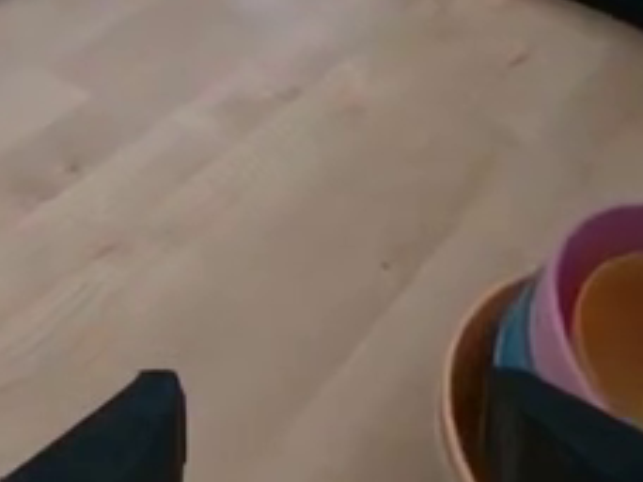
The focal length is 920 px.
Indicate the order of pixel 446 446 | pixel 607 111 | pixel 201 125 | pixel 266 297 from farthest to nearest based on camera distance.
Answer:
pixel 607 111, pixel 201 125, pixel 266 297, pixel 446 446

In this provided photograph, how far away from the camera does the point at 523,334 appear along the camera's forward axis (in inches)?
12.19

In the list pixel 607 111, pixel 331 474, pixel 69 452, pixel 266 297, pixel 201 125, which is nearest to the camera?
pixel 69 452

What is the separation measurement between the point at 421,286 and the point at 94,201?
0.176 meters

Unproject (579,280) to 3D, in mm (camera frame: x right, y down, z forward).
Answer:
(93, 14, 338)

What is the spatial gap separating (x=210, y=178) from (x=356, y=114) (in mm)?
115

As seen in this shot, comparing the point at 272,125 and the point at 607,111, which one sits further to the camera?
the point at 607,111

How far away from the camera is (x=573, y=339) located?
329 mm

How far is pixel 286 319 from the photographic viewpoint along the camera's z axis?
44.1cm

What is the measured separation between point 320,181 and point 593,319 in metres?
0.204

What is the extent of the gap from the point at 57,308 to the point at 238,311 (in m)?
0.085

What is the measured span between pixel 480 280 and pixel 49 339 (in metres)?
0.222

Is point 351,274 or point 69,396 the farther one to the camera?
point 351,274

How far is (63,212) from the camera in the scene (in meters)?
0.463

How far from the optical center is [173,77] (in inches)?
22.10

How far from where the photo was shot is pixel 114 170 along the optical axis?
0.493 metres

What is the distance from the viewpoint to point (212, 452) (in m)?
0.382

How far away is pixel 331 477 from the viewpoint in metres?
0.384

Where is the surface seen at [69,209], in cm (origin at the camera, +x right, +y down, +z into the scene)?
(-13.1, -1.6, 46.6)

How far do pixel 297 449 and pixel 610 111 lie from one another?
35.1 cm

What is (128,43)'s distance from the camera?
0.580 m

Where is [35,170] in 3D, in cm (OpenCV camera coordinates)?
(-15.5, -3.8, 48.2)

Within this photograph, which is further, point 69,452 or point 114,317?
point 114,317
